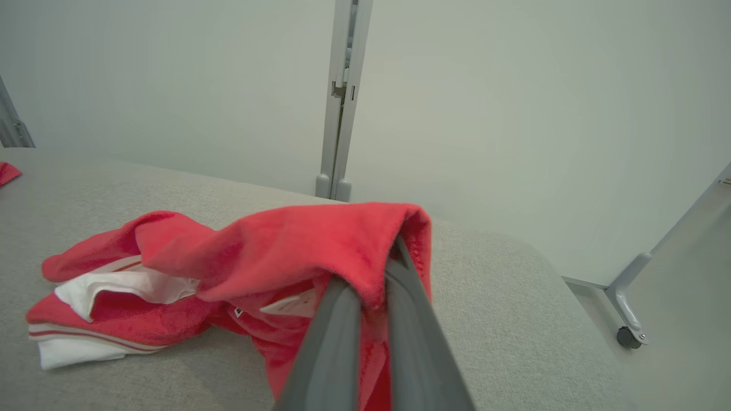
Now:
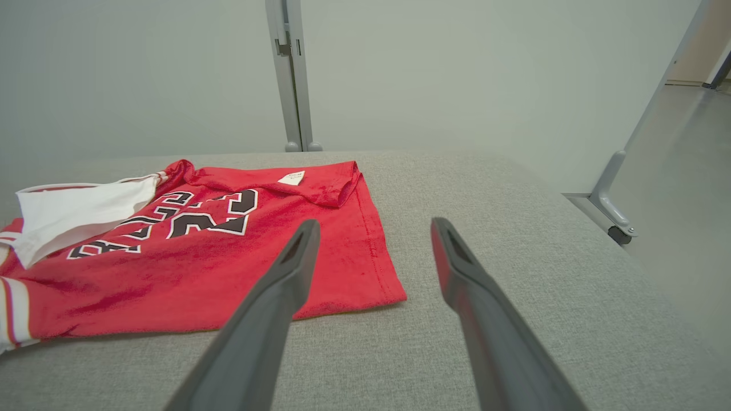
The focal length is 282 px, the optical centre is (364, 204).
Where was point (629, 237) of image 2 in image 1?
[639, 343]
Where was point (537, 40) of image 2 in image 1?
[584, 133]
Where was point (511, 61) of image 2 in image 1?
[554, 147]
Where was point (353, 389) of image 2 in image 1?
out of view
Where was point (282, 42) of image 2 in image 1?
[338, 85]
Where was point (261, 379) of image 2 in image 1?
on the gripper
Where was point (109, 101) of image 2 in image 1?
[163, 101]
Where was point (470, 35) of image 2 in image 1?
[520, 116]
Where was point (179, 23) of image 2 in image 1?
[246, 47]
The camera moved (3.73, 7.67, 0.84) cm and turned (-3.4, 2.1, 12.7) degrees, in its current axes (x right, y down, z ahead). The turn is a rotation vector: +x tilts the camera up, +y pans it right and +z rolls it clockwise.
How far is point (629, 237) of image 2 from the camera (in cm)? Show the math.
Same point in image 1: (639, 343)
Lens distortion: too large to triangulate
Depth by eye ≈ 80.8 cm
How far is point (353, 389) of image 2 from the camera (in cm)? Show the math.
Same point in image 1: out of view, so can't triangulate
Depth by eye ≈ 19.4 cm
